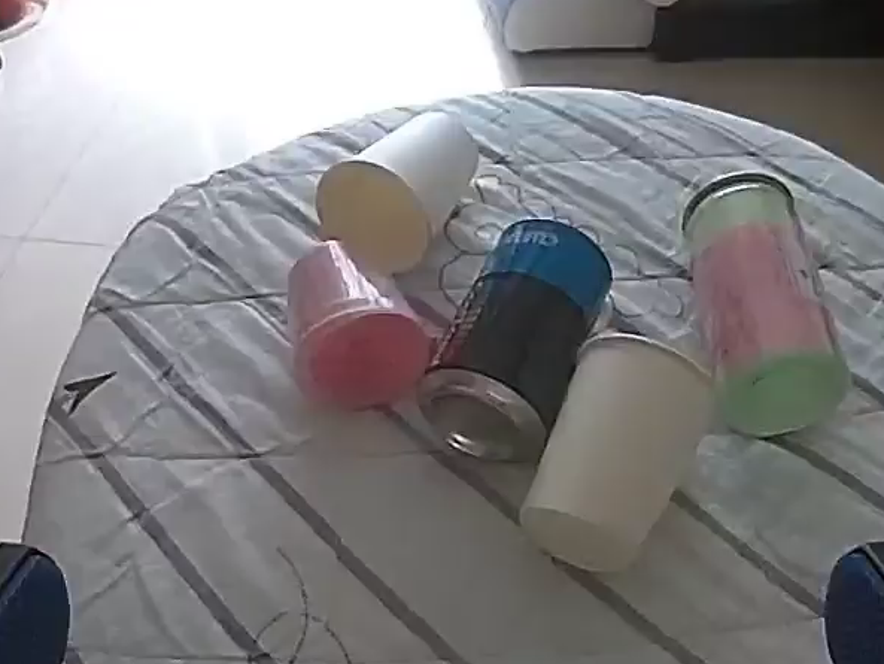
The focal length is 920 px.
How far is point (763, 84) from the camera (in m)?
1.945
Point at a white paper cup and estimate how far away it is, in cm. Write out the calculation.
Position in the image: (638, 405)
Edge pixels: (576, 565), (663, 345)
Apparent span = √((663 - 576)² + (565 - 345)²) = 237 px
Physical span ≈ 10.3 cm
Depth = focal length × physical span / apparent span = 920 × 10.3 / 237 = 40.0 cm
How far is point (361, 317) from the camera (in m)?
0.426
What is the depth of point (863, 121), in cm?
184.4
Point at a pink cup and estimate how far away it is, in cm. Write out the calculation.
Position in the image: (365, 349)
Edge pixels: (289, 282), (403, 395)
Apparent span = √((403 - 289)² + (395 - 282)²) = 161 px
Physical span ≈ 8.0 cm
Depth = focal length × physical span / apparent span = 920 × 8.0 / 161 = 45.7 cm
